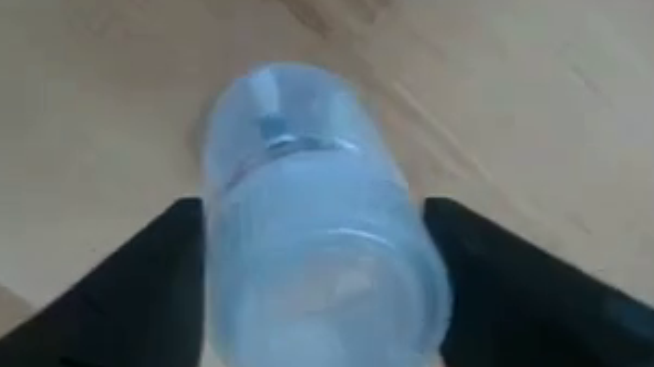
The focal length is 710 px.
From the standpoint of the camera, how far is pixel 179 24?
136mm

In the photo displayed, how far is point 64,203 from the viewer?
0.146m

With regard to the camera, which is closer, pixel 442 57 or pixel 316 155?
pixel 316 155

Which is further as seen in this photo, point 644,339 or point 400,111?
point 400,111

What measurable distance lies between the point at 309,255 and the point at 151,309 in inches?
0.94

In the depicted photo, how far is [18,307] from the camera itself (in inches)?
6.06

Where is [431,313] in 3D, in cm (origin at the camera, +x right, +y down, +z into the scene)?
(1.3, 1.6, 9.4)

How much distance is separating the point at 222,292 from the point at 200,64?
0.211ft

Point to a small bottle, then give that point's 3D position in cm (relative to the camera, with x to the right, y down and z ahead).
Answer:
[318,246], at (-0.1, 0.8, 8.8)

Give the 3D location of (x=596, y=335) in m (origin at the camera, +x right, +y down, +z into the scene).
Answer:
(0.025, 0.014, 0.068)

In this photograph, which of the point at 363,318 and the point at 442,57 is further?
the point at 442,57

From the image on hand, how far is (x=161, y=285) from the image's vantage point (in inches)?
2.98

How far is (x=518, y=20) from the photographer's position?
0.495ft

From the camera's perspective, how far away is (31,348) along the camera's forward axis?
0.062 meters

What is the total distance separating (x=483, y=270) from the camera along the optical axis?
0.086 m

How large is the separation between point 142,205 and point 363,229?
0.076m

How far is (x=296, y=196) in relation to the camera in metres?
0.094
